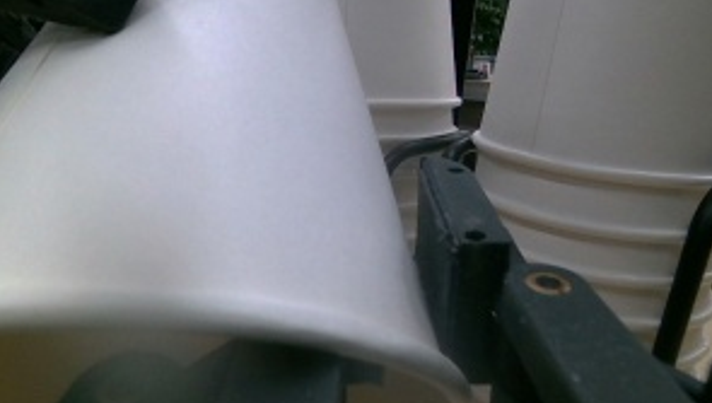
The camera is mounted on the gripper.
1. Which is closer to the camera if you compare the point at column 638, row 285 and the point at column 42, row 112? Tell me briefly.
The point at column 42, row 112, I think.
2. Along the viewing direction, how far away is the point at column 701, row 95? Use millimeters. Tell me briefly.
Around 147 millimetres.
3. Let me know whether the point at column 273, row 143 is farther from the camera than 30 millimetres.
yes
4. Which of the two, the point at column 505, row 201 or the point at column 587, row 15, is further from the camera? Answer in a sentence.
That would be the point at column 505, row 201.
